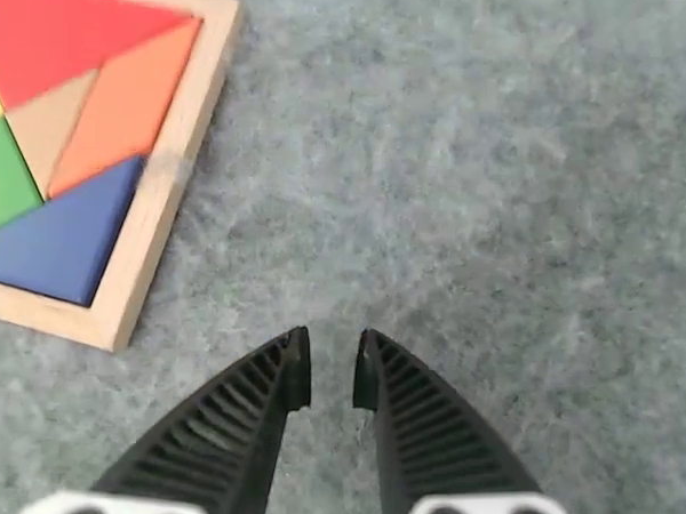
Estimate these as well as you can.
how far away is the spot at <412, 22> from the camera in this shot
(A) 10.9cm
(B) 18.0cm
(C) 29.6cm
(B)
If you measured from the camera, would the spot at <608, 482> or the spot at <552, 216> be closer?
(A) the spot at <608, 482>
(B) the spot at <552, 216>
(A)
Can you estimate how far the spot at <565, 329> is from the spot at <176, 13>?
(A) 16.2cm
(B) 7.6cm
(C) 73.3cm
(D) 34.5cm
(A)
How far does the spot at <565, 329> lie from the point of view of this shot?
(A) 26.9cm
(B) 8.3cm
(C) 15.0cm
(D) 4.6cm
(C)
how far away is the spot at <176, 13> from the camera in this shot
(A) 17.7cm
(B) 8.5cm
(A)
How far away does the spot at <213, 107> sit from the point where this was shot?
(A) 9.0cm
(B) 4.6cm
(C) 17.5cm
(C)
Need depth of the spot at <654, 229> from the camera.
(A) 8.8cm
(B) 15.7cm
(C) 5.0cm
(D) 27.8cm
(B)
